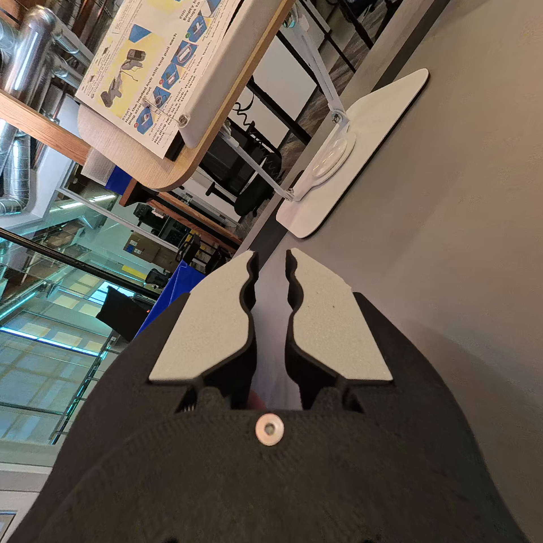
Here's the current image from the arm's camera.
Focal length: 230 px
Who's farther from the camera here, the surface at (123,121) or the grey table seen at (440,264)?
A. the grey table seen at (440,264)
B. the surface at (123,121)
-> B
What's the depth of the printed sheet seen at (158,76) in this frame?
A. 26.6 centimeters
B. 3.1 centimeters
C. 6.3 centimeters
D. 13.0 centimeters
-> A
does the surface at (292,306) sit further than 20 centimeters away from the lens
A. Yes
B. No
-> B
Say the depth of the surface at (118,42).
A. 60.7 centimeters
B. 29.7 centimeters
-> B
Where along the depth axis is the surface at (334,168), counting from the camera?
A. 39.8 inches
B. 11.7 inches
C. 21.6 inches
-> B
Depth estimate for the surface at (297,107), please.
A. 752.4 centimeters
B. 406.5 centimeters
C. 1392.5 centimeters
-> B
